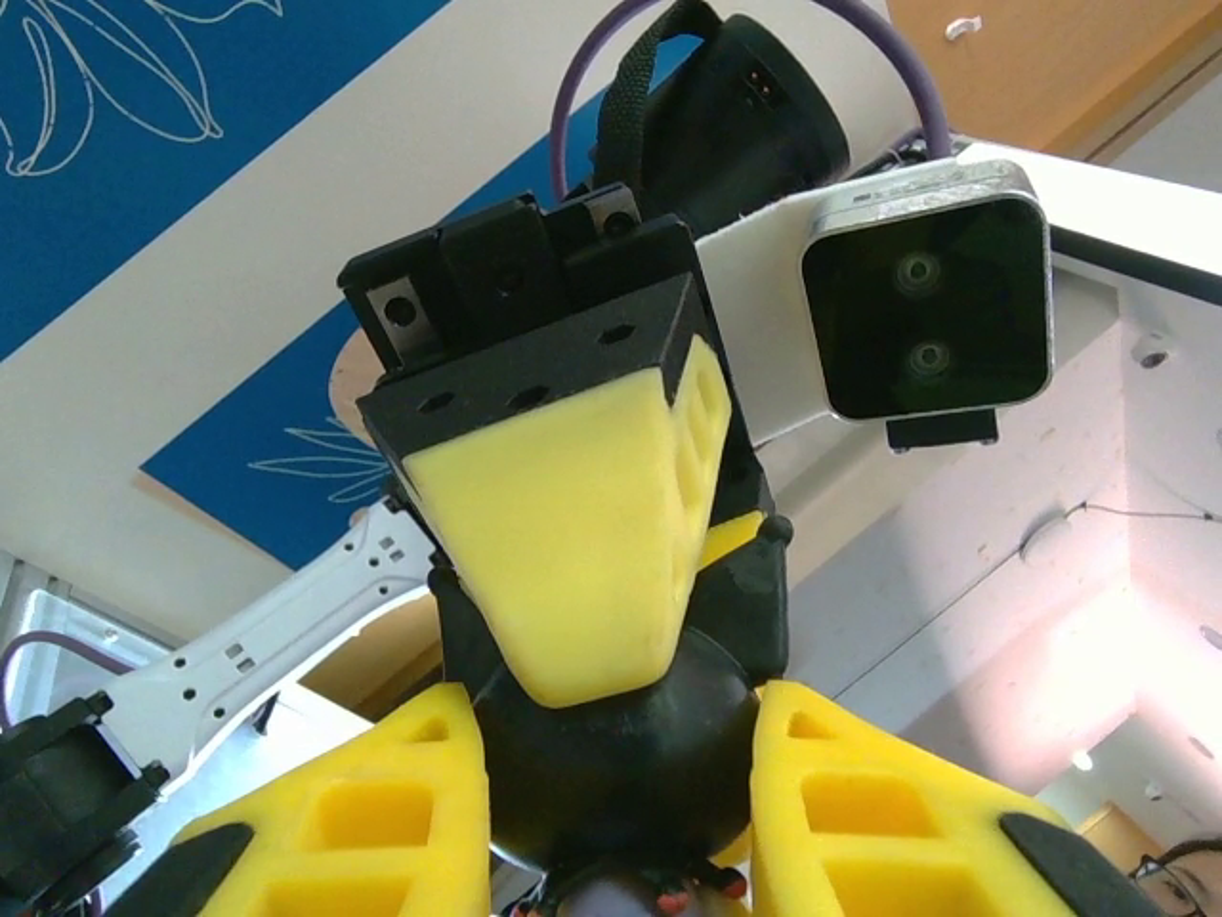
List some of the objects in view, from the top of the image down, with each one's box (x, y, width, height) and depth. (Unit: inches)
1. blue leaf-patterned panel: [0, 0, 447, 361], 20.3 in
2. blue leaf-patterned panel: [141, 0, 554, 567], 27.1 in
3. silver depth camera: [802, 160, 250, 291], 5.6 in

